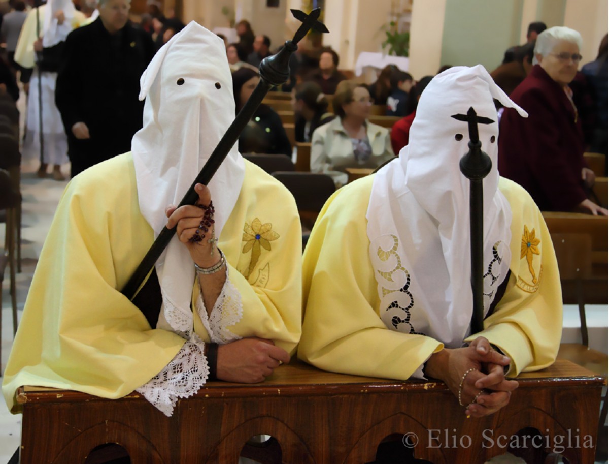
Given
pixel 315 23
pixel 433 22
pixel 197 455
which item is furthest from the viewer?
pixel 433 22

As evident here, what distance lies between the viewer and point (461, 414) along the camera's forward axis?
2150 millimetres

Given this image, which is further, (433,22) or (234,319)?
(433,22)

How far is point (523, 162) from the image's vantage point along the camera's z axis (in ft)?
14.9

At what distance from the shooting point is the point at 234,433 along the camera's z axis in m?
2.01

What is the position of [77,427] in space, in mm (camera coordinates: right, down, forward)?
(-599, 514, 1914)

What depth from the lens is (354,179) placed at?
507 centimetres

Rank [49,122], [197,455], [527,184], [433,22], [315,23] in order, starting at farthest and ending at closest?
[433,22], [49,122], [527,184], [197,455], [315,23]

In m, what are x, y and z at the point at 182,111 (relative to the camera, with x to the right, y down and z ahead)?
(-0.34, -0.34, 2.01)

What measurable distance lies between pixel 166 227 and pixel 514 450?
58.2 inches

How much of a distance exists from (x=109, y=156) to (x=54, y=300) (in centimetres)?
249

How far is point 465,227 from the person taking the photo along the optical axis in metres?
2.14

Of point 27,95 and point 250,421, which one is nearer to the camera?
point 250,421

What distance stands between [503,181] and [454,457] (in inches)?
37.4

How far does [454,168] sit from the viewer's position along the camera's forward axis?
2111 millimetres

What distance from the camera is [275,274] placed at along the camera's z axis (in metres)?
2.20

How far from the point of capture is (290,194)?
2328 millimetres

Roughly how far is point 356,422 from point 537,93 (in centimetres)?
306

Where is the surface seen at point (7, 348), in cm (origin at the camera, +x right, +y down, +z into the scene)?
(-161, 63, 393)

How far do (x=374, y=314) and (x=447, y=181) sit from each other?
0.47m

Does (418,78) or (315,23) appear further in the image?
(418,78)

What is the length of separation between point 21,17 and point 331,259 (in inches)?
233

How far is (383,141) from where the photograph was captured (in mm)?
5531
